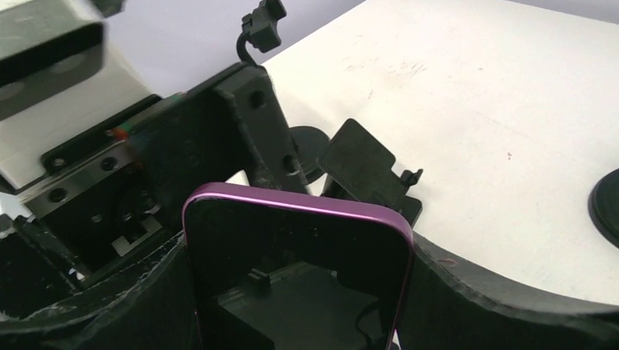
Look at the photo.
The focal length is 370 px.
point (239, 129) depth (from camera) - 15.8 centimeters
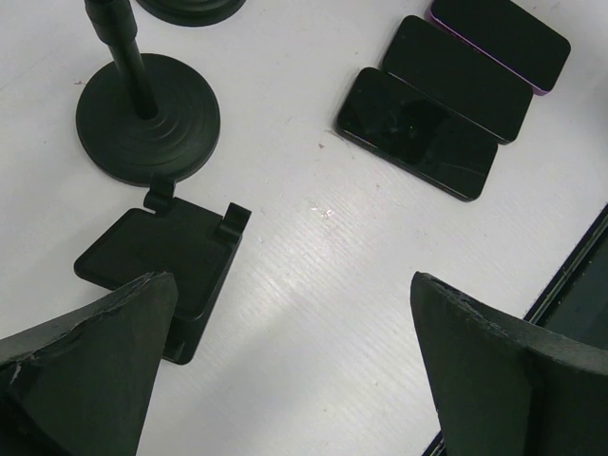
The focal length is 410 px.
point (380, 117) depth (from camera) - 36.9 centimeters
